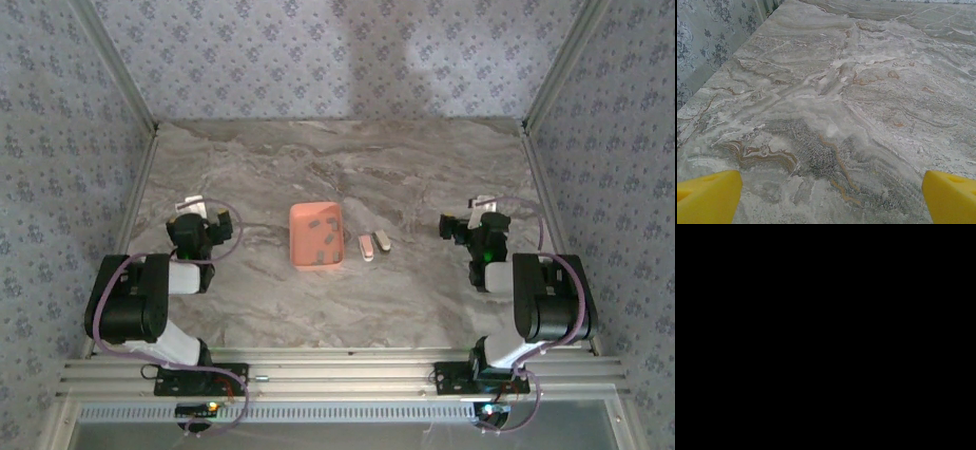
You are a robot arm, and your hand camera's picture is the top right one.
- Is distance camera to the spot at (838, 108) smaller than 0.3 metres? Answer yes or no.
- yes
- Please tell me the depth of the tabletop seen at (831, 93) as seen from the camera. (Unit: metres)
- 0.213 metres
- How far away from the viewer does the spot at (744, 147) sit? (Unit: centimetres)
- 17.6 centimetres
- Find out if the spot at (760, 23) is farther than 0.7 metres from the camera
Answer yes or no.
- no
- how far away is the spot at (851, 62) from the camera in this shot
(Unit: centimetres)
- 24.6 centimetres
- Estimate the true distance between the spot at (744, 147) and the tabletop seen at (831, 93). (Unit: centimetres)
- 10.8 centimetres
